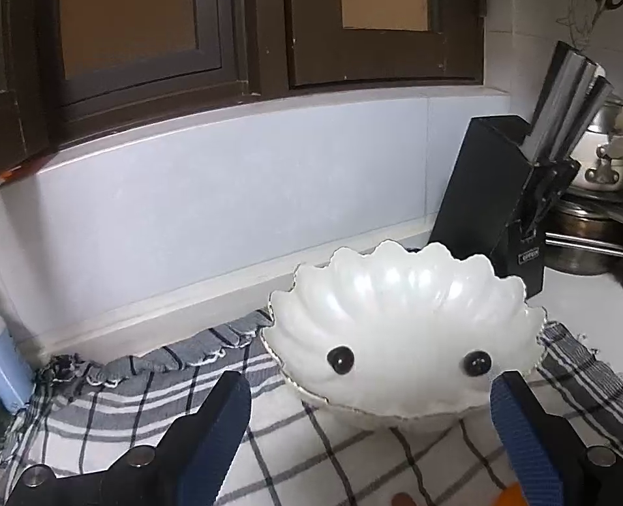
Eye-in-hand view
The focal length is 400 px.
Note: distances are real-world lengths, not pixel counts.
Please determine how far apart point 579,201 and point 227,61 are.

0.545 m.

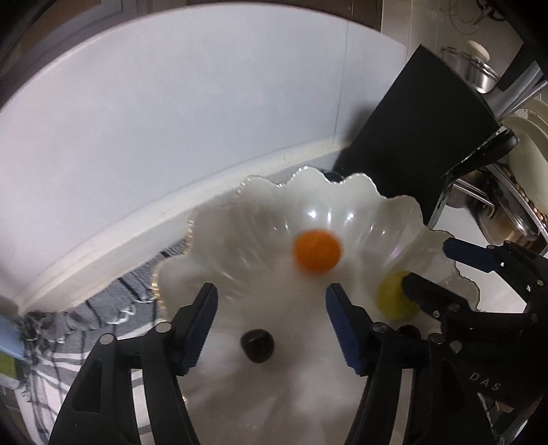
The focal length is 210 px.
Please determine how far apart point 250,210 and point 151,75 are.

0.161 m.

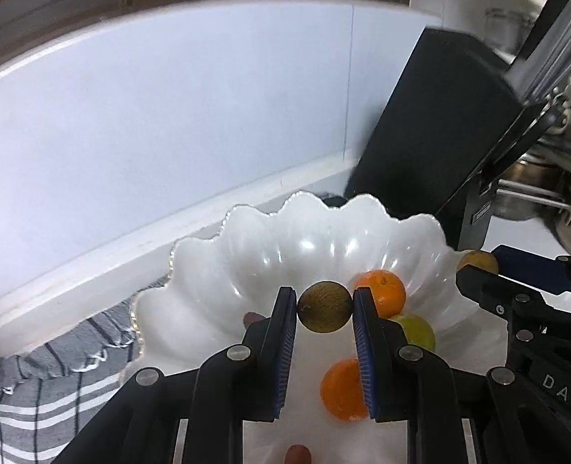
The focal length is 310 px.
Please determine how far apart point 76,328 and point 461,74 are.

0.420 m.

